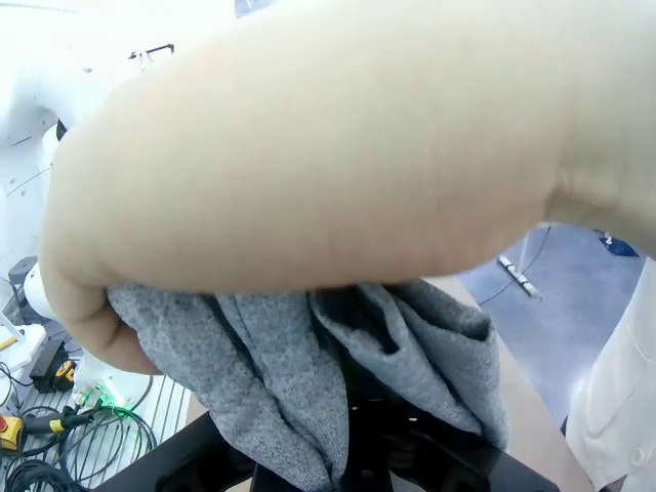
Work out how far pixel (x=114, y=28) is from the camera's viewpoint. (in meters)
2.54 m.
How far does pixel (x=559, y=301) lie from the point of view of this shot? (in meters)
2.09 m.
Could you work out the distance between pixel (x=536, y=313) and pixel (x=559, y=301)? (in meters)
0.24 m.
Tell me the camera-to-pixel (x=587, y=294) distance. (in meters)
2.11 m.
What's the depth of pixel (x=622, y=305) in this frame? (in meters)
1.95 m.
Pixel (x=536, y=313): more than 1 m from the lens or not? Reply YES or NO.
YES.
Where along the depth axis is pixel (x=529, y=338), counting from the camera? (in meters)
1.84 m.
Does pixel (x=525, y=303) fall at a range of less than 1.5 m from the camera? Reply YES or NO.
NO.
